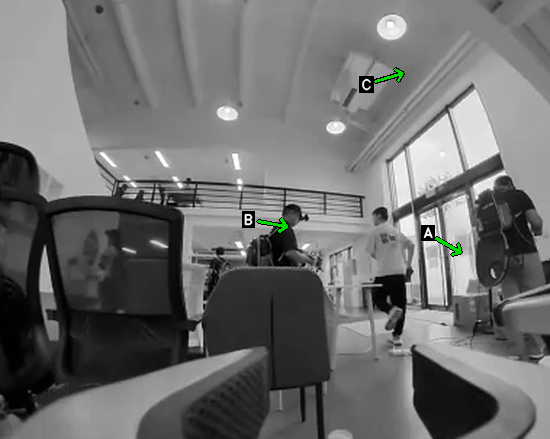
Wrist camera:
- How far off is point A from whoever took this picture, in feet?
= 10.8
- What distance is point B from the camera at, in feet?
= 6.9
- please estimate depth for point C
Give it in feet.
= 13.8
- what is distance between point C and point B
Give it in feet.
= 16.5
